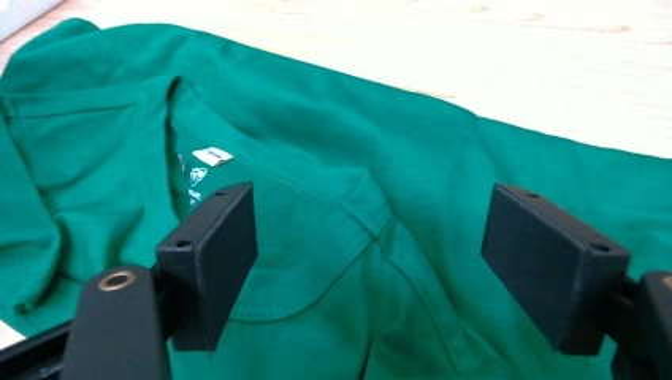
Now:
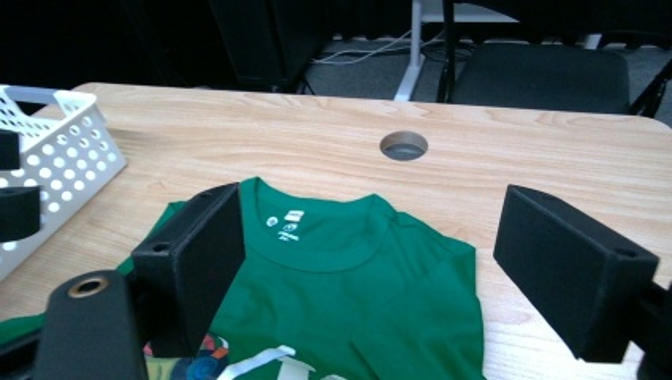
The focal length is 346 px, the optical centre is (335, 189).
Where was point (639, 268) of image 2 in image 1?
on the gripper
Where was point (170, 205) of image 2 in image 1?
out of view
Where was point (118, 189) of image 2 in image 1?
out of view
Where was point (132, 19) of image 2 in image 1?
out of view
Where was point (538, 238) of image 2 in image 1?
on the gripper
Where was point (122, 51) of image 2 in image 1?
out of view
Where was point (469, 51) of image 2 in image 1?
out of view
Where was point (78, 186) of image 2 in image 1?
out of view
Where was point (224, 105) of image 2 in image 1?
out of view
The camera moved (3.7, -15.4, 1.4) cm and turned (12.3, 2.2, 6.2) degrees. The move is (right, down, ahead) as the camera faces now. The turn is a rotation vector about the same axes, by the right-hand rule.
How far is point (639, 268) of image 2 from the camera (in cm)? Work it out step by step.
Match in image 1: it moves with the camera, so can't triangulate
Depth by eye ≈ 6.3 cm
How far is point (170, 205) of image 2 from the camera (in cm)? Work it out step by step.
Match in image 1: out of view, so can't triangulate
Depth by eye ≈ 32.6 cm
